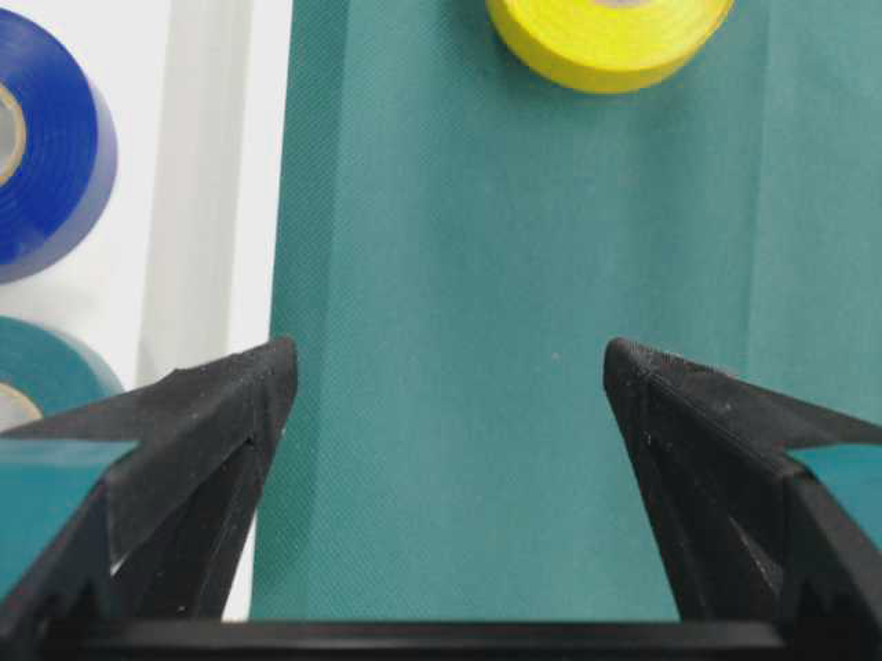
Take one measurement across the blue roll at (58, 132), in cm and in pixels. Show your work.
Physical span ≈ 5.8 cm
Endpoints: (58, 42), (58, 258)
Span in the image = 258 - 42 = 216 px
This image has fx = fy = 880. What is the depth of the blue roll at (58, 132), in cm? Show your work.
Depth = focal length · physical span / span in the image = 880 · 5.8 / 216 = 23.6 cm
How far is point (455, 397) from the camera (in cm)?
25.0
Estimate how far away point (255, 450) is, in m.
0.14
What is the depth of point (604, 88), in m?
0.26
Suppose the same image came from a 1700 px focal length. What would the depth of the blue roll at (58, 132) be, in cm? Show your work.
Depth = focal length · physical span / span in the image = 1700 · 5.8 / 216 = 45.6 cm
